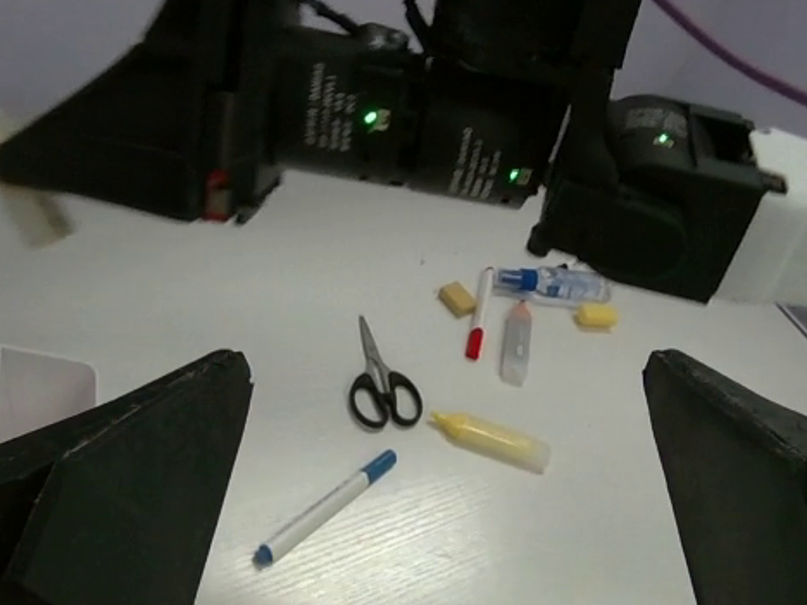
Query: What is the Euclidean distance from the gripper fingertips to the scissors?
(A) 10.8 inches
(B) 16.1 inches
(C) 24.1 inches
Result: (B)
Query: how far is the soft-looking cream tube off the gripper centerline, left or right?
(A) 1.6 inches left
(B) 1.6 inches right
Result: (B)
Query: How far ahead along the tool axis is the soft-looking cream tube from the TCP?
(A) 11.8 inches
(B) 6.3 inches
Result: (B)
